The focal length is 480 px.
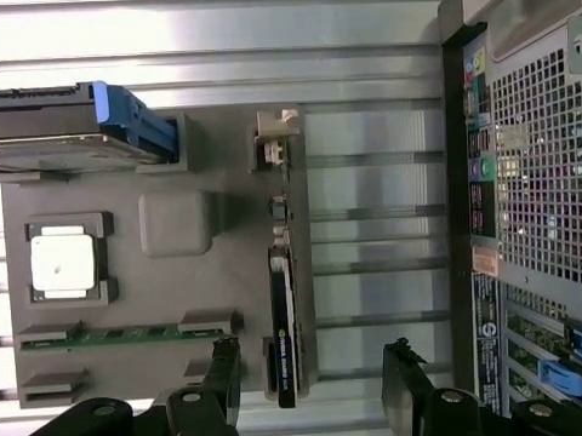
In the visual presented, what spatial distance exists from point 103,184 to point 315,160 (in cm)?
15.3

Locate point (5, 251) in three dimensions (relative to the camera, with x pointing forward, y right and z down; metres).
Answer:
(0.346, -0.208, 0.024)

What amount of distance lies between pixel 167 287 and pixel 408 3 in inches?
10.68

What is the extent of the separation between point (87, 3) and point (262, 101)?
145 millimetres

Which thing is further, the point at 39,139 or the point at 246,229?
the point at 246,229

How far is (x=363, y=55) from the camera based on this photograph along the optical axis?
347mm

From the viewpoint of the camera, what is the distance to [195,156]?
332mm

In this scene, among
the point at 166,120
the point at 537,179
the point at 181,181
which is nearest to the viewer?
the point at 537,179

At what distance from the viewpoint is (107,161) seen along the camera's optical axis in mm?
278

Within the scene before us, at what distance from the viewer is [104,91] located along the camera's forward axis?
0.18 meters

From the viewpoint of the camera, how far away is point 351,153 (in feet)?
1.15

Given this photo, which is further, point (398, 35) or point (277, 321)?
point (398, 35)

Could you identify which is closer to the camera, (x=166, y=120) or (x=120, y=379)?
(x=166, y=120)

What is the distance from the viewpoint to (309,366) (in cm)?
35.4

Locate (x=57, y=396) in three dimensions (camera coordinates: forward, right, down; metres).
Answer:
(0.323, -0.158, 0.121)

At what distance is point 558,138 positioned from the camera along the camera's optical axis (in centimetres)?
22.8

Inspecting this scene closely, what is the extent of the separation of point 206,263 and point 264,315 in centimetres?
5.7

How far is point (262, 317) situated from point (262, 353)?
26 mm

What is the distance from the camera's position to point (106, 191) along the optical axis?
0.34m

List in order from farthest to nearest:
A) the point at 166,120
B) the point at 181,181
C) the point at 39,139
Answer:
the point at 181,181, the point at 166,120, the point at 39,139

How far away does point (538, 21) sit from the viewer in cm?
23.9

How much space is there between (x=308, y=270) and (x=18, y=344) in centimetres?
20.3

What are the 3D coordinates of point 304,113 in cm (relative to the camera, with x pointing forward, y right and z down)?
(34.8, 1.0, -7.7)
